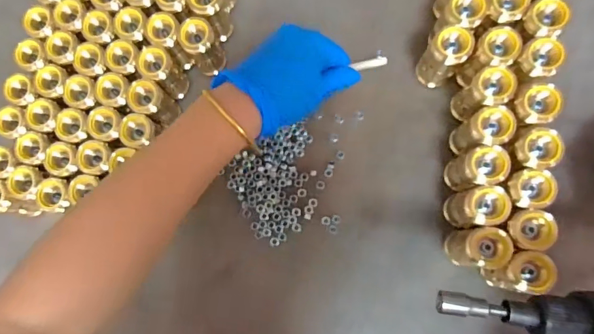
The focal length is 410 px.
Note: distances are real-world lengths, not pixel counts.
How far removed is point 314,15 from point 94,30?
208 millimetres

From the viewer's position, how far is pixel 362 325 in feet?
1.228

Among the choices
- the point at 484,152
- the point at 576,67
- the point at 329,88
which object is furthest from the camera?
the point at 576,67

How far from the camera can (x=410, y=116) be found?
398 millimetres

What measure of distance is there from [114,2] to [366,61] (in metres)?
0.241

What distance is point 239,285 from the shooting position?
383 mm

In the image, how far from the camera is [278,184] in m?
0.399

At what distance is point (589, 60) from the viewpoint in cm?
40.6

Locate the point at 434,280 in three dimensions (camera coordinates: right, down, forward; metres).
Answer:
(0.120, 0.101, 0.375)

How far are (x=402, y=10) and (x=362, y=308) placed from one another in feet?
0.912

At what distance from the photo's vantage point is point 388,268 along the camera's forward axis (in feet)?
1.247

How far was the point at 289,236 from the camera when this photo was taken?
0.391 m

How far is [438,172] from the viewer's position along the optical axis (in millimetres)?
393

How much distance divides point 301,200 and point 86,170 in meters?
0.202

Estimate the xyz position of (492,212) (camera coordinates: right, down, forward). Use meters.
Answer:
(0.152, 0.037, 0.341)

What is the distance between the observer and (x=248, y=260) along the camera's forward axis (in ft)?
1.270

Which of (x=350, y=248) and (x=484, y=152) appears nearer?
(x=484, y=152)

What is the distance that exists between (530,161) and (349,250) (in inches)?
6.40

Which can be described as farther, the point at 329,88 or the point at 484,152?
the point at 329,88

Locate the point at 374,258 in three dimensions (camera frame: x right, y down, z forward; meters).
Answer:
(0.070, 0.084, 0.383)

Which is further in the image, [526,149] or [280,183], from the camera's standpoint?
[280,183]

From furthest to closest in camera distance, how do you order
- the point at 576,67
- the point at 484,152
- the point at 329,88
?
1. the point at 576,67
2. the point at 329,88
3. the point at 484,152

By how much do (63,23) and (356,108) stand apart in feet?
0.950
